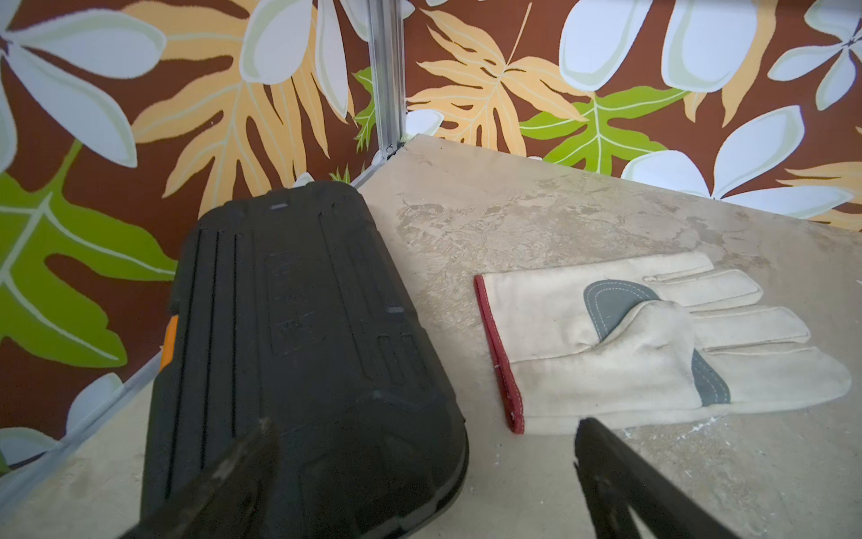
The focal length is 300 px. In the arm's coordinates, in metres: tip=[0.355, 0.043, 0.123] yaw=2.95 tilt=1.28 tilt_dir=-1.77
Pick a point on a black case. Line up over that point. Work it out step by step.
Black case: pixel (288, 326)
Where the gripper would land: (427, 478)
Error right in the image ≈ -0.077 m
Error up in the image ≈ 0.068 m
Image right, in the arm's axes = (cos(yaw), sin(yaw)) = (cos(2.95), sin(2.95)) = (-0.982, 0.190)
Image up, in the arm's axes = (-sin(yaw), cos(yaw)) = (-0.190, -0.982)
Move = error right × image right + error up × image up = -0.077 × (-0.982, 0.190) + 0.068 × (-0.190, -0.982) = (0.063, -0.081) m
Target = tip + move = (0.355, 0.043) + (0.063, -0.081) = (0.418, -0.038) m
Length of the move = √(0.063² + (-0.081)²) = 0.103 m
Lined up already (within 0.02 m)? 0.103 ≥ 0.02, so no
